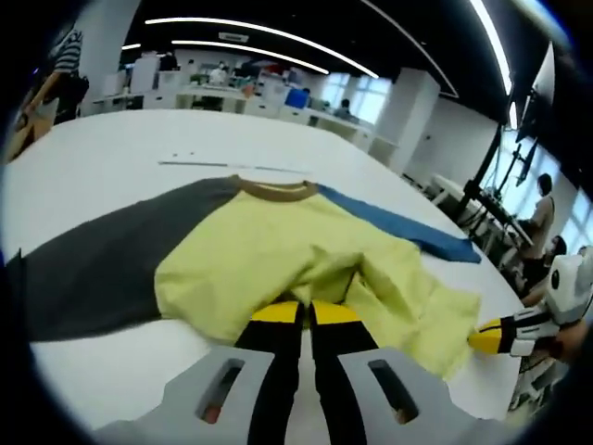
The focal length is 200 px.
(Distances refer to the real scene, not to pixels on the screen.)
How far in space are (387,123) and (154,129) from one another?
14.231ft

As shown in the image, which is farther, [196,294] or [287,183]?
[287,183]

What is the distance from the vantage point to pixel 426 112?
321.1cm

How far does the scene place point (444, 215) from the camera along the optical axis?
1.672ft

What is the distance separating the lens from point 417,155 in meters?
4.009

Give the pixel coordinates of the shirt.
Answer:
(278, 250)

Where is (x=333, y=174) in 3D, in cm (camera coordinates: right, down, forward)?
(6.3, -9.8, 42.9)

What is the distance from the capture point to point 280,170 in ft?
1.175

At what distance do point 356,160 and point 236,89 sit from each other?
507.2 centimetres

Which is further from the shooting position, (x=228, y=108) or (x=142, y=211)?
(x=228, y=108)

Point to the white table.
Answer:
(102,167)

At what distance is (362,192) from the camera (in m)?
0.401

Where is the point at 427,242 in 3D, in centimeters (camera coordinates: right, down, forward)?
(20.7, 4.0, 28.4)

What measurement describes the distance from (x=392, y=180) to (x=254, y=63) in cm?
602.4

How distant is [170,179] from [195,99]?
183.70 inches

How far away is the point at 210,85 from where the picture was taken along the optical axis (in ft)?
12.625

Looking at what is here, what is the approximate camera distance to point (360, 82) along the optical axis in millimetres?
4357

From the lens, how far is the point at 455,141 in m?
3.126
